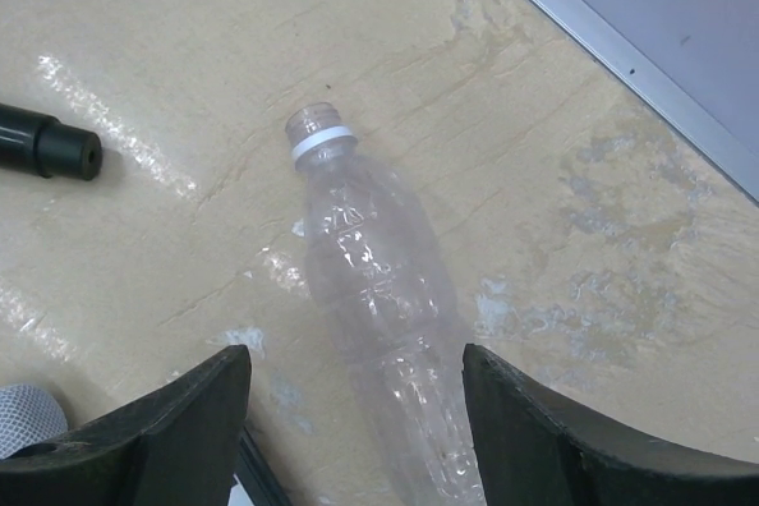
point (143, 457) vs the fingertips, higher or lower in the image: Lower.
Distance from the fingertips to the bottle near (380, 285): 7.3 cm.
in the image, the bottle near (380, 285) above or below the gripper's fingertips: Above.
